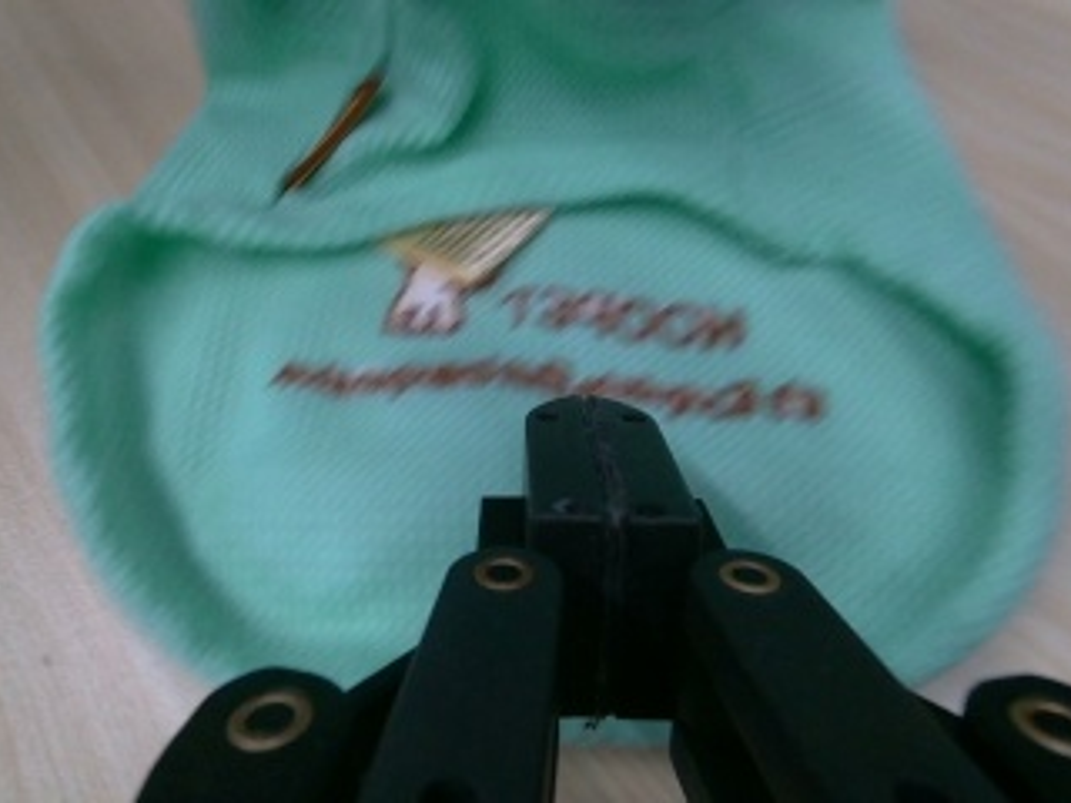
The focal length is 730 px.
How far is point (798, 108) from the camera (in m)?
0.152
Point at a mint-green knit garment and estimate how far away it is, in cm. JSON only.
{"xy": [557, 336], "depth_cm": 11.8}
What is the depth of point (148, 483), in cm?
11.8
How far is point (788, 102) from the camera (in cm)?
15.3
